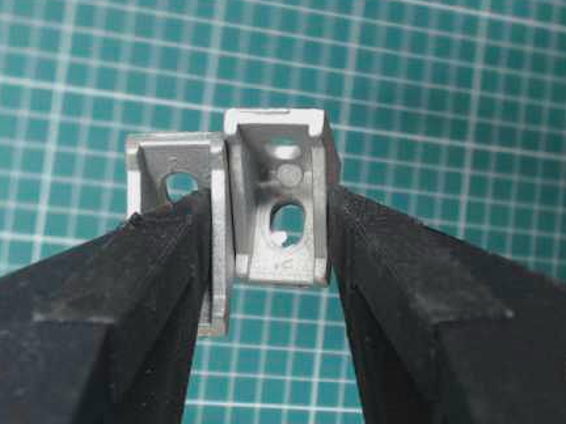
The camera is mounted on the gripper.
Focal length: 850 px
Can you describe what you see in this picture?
Two silvery metal angle brackets sit side by side on a teal mat marked with pale grid lines, with two dark gripper fingers reaching in from the bottom.
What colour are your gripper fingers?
Black or dark grey
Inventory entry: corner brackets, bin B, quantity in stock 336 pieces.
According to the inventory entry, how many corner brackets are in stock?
336 pieces
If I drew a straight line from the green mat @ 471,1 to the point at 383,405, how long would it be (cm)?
21.6 centimeters
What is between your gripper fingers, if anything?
Silvery metal brackets are between my fingers, though I can't be sure they are firmly gripped.
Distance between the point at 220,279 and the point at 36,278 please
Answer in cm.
4.7 centimeters
